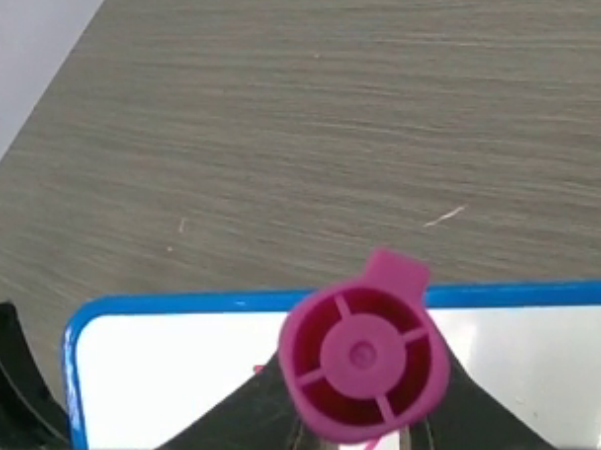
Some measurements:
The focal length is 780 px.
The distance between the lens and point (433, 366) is 3 inches.
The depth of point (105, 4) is 28 inches.
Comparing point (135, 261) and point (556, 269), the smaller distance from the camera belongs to point (556, 269).
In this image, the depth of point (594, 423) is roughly 7 inches.
